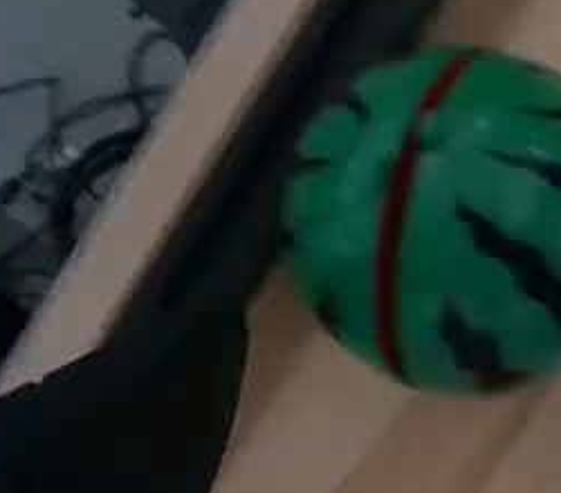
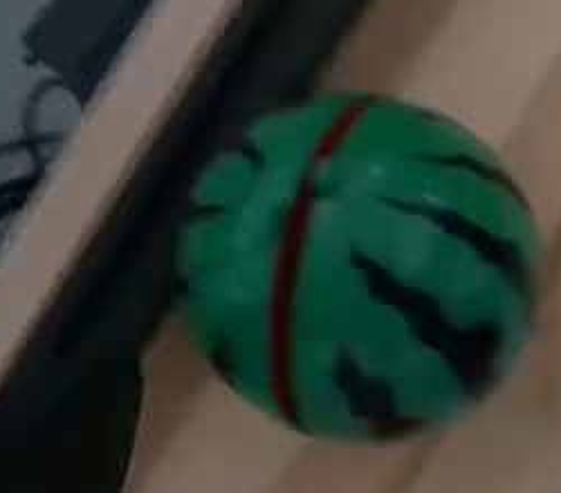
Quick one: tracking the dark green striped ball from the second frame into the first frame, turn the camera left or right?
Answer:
Right
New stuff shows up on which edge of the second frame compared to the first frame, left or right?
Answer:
Right
